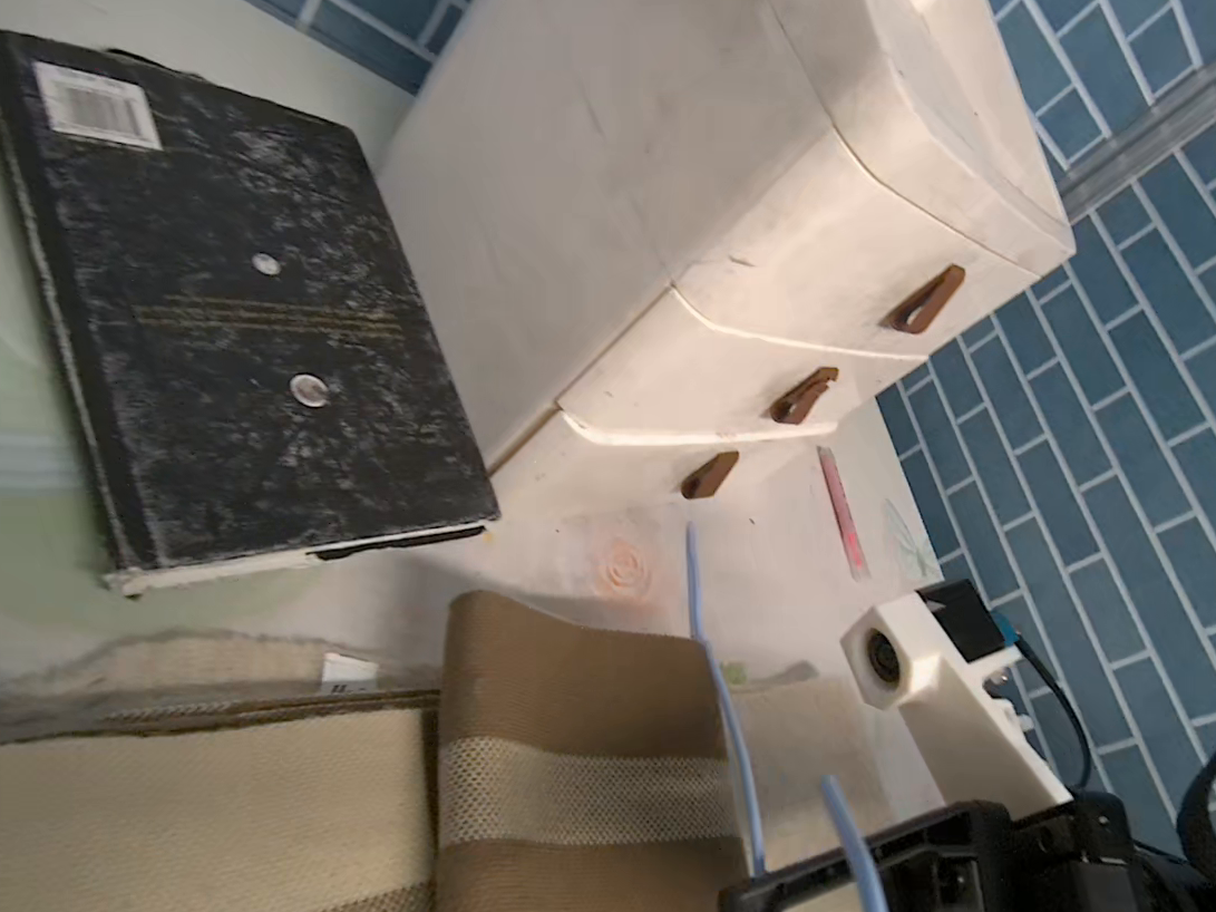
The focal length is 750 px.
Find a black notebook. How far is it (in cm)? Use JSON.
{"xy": [280, 442], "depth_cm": 29.4}
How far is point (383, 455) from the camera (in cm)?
32.3
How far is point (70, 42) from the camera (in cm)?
32.4
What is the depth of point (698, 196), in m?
0.27
